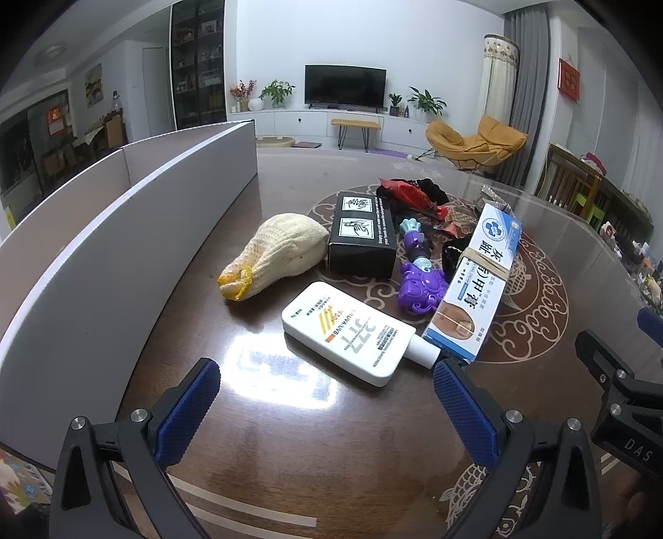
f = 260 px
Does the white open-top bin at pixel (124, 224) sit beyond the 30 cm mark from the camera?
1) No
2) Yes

1

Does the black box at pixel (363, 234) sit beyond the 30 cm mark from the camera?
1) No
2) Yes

1

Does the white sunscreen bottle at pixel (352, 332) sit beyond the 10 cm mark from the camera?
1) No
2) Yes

2

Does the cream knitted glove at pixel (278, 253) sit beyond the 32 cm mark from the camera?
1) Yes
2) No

2

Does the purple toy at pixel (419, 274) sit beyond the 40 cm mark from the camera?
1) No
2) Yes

1

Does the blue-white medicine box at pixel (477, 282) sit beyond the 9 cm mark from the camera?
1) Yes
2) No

1

